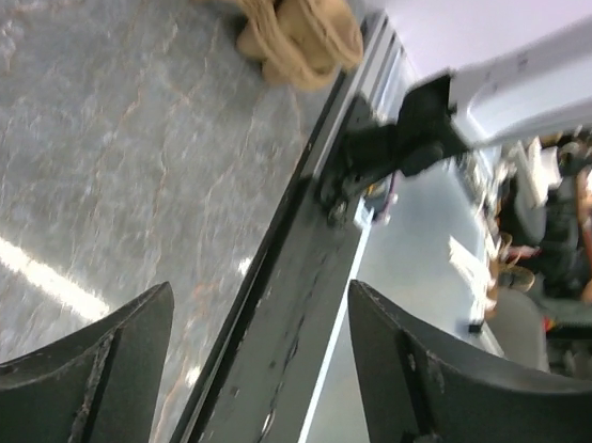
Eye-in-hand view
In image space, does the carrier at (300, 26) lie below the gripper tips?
No.
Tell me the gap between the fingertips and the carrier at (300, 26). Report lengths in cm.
Estimated at 29.2 cm.
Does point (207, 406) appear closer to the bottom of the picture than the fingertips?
Yes.
